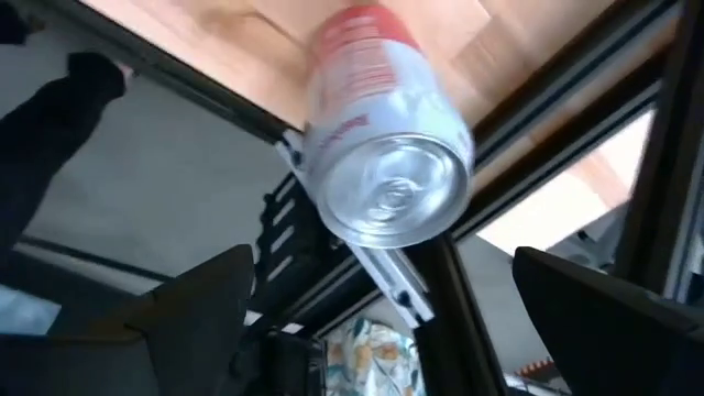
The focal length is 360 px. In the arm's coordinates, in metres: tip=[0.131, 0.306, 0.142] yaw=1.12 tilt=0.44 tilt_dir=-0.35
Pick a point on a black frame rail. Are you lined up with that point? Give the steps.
Black frame rail: at (449, 295)
Going straight down, the gripper lands at: (385, 196)
Offset right in the picture ≈ 0.048 m
Offset up in the picture ≈ -0.109 m
Picture right, in the arm's axes = (cos(yaw), sin(yaw)) = (cos(1.12), sin(1.12)) = (0.436, 0.900)
Picture up, in the arm's axes = (-sin(yaw), cos(yaw)) = (-0.900, 0.436)
Move = offset right × picture right + offset up × picture up = 0.048 × (0.436, 0.900) + (-0.109) × (-0.900, 0.436) = (0.119, -0.004) m
Goal = tip + move = (0.131, 0.306) + (0.119, -0.004) = (0.250, 0.302) m
Length of the move = √(0.119² + (-0.004)²) = 0.119 m
Lined up (within 0.02 m)? 0.119 ≥ 0.02, so no
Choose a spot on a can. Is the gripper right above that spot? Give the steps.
Can: at (384, 154)
Going straight down, the gripper lands at: (385, 196)
Offset right in the picture ≈ 0.000 m
Offset up in the picture ≈ 0.017 m
Picture right, in the arm's axes = (cos(yaw), sin(yaw)) = (cos(1.12), sin(1.12)) = (0.436, 0.900)
Picture up, in the arm's axes = (-sin(yaw), cos(yaw)) = (-0.900, 0.436)
Move = offset right × picture right + offset up × picture up = 0.000 × (0.436, 0.900) + 0.017 × (-0.900, 0.436) = (-0.015, 0.007) m
Goal = tip + move = (0.131, 0.306) + (-0.015, 0.007) = (0.116, 0.313) m
Length of the move = √((-0.015)² + 0.007²) = 0.017 m
Lined up (within 0.02 m)? 0.017 < 0.02, so yes
